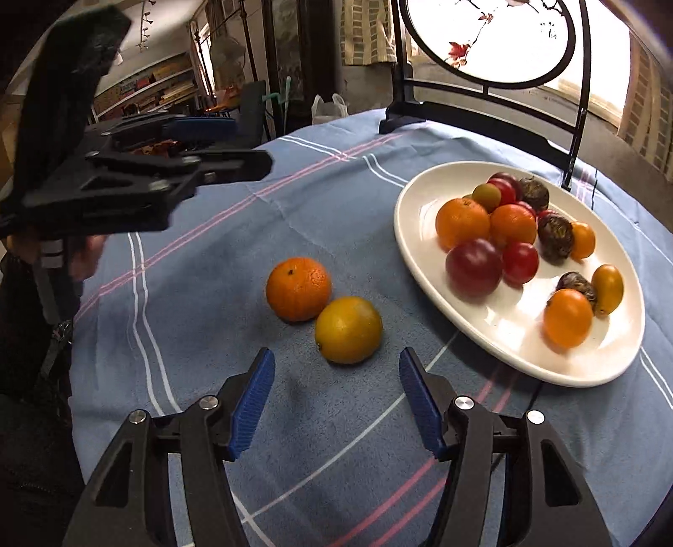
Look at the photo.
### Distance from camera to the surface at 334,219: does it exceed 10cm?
Yep

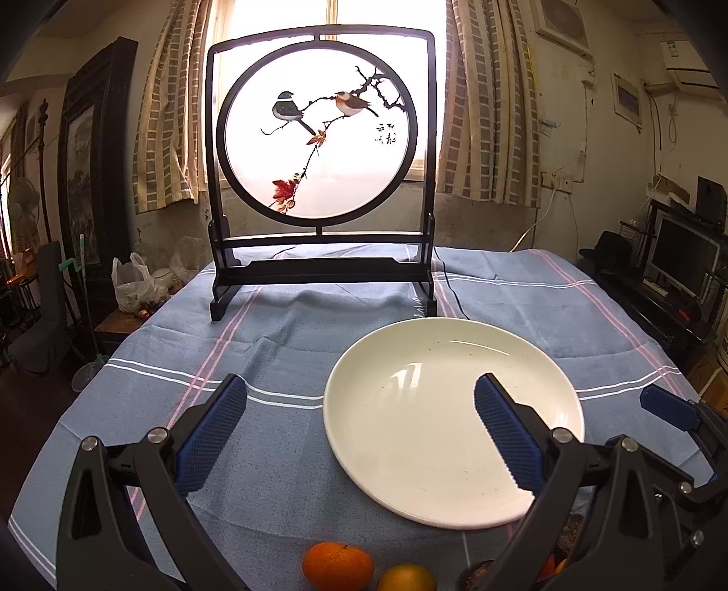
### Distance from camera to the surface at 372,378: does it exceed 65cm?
Nope

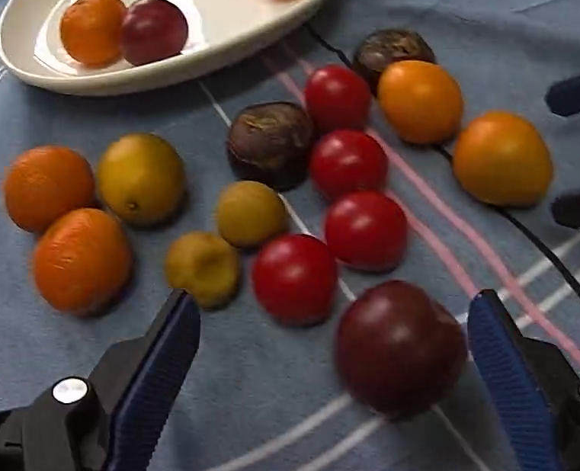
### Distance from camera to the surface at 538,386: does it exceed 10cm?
Nope

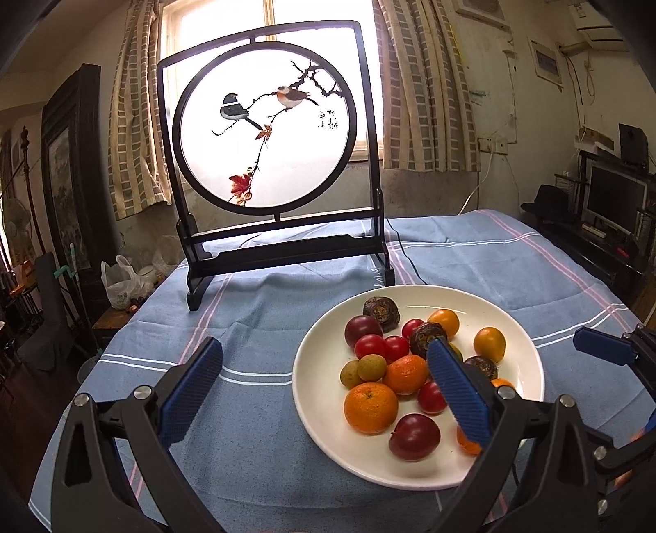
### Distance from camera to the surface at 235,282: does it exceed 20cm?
Yep

